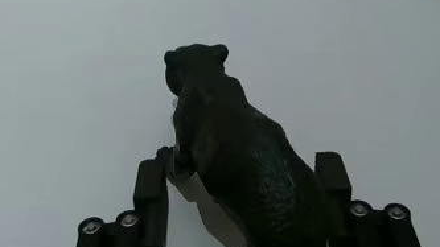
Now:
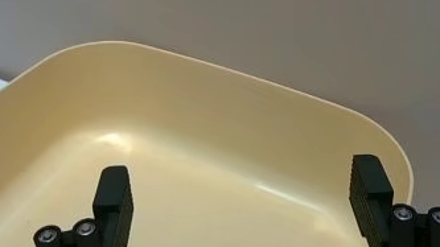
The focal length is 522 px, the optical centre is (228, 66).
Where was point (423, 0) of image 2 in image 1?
out of view
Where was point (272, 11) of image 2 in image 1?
out of view
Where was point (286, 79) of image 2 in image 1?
out of view
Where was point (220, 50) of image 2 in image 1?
out of view
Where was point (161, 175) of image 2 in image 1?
out of view
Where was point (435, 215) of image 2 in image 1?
on the gripper
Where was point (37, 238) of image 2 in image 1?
on the gripper
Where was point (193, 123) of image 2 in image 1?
out of view
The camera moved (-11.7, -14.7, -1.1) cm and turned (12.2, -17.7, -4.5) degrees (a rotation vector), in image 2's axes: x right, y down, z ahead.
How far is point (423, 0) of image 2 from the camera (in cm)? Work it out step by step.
Same point in image 1: out of view, so can't triangulate
Depth by eye ≈ 24.9 cm
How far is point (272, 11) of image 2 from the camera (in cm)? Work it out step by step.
Same point in image 1: out of view, so can't triangulate
Depth by eye ≈ 29.3 cm
